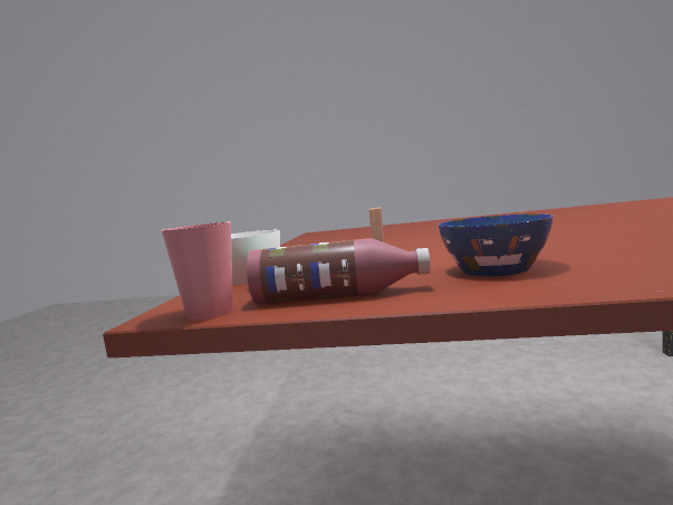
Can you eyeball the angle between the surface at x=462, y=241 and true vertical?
17°.
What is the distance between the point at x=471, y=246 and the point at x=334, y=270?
17 cm.
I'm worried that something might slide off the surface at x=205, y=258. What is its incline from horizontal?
84°.
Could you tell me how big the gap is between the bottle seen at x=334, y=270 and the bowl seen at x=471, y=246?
5 cm.
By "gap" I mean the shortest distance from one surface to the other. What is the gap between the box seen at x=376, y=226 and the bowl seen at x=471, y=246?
23 cm.
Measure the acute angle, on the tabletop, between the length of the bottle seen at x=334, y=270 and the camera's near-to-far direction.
86°.
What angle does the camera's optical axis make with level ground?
7°.
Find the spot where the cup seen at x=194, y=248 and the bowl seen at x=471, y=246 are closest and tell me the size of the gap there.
26 cm.
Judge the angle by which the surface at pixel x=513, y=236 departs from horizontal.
75°.
